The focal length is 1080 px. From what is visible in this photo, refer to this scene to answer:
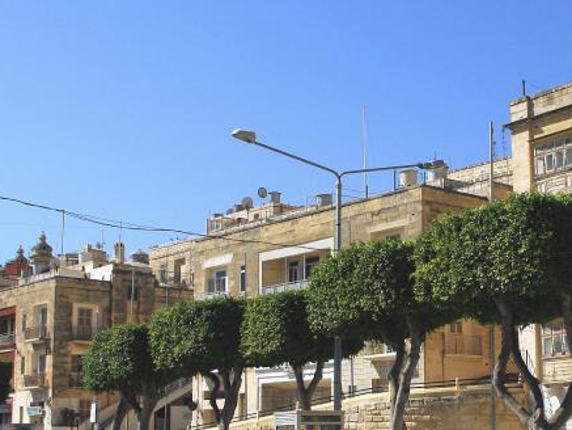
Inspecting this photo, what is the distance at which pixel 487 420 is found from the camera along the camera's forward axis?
1441 inches

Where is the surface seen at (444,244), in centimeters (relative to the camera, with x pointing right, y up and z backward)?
(303, -56, -2050)

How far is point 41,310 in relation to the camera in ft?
205

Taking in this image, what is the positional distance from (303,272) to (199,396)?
10718mm

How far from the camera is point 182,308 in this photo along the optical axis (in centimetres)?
3211

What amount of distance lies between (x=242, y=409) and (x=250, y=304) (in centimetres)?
2286

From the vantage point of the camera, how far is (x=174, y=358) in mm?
31478

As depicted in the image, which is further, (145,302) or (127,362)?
(145,302)

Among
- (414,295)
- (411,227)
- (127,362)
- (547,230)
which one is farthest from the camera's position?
(411,227)

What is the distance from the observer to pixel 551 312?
2104 centimetres

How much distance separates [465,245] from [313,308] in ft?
19.4

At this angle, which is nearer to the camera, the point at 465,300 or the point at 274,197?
the point at 465,300

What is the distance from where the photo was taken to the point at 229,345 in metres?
30.8

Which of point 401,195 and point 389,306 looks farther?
point 401,195

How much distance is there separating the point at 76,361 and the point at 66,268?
1011 cm

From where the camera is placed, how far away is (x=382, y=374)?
145 feet

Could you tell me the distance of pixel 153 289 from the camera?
210 ft

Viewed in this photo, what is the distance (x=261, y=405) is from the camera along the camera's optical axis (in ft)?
167

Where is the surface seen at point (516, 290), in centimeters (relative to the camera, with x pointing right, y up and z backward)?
(411, -134, -1900)

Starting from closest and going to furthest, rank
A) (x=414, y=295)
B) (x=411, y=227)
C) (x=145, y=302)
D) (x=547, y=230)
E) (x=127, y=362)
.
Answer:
(x=547, y=230)
(x=414, y=295)
(x=127, y=362)
(x=411, y=227)
(x=145, y=302)

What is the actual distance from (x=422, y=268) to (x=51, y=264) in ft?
175

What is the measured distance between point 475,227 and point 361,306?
392 cm

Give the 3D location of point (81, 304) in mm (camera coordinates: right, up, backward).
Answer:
(-11351, -5049, -61781)
